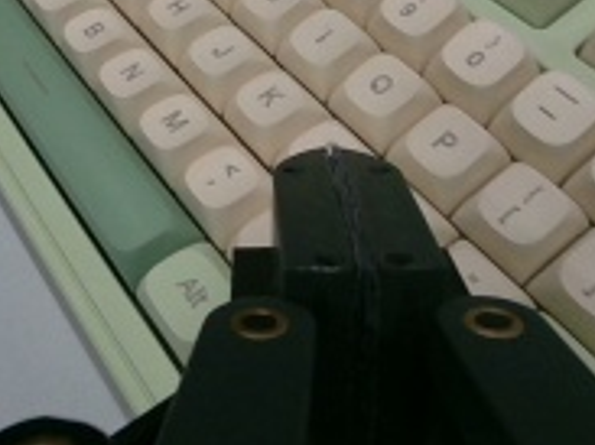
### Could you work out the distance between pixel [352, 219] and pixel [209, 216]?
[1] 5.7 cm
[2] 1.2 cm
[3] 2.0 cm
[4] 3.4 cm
1

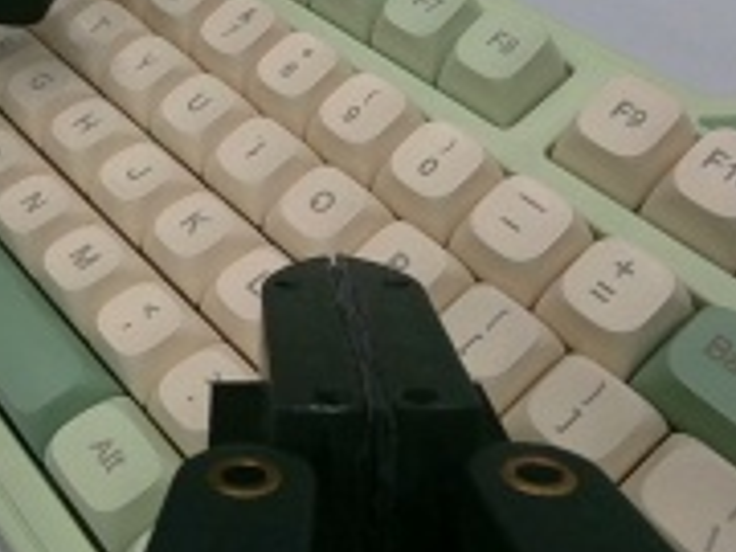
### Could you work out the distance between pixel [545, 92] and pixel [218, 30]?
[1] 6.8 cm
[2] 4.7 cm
1

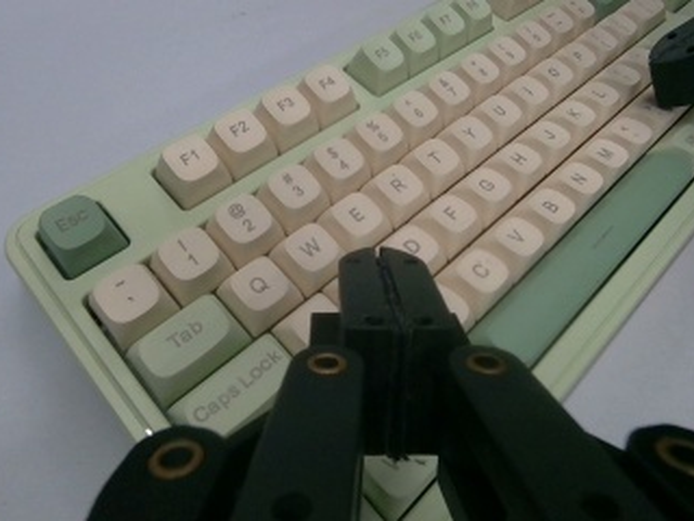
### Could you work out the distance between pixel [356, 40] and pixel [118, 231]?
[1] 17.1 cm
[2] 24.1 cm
1

